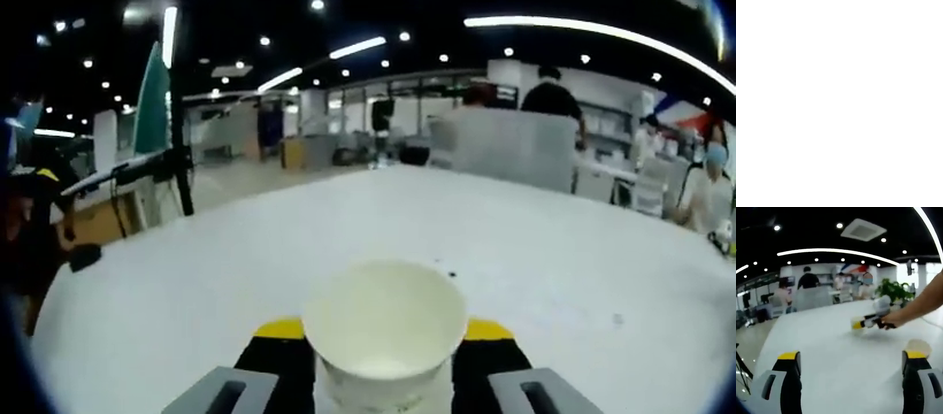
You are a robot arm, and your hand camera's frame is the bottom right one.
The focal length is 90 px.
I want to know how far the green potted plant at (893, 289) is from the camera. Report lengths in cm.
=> 65.7cm.
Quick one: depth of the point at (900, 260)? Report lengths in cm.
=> 423.6cm.
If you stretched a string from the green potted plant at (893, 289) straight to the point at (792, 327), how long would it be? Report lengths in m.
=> 0.840m.
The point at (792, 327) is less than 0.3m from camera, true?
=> No.
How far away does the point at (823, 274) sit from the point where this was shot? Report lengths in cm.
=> 498.4cm.
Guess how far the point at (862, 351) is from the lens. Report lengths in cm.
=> 32.3cm.
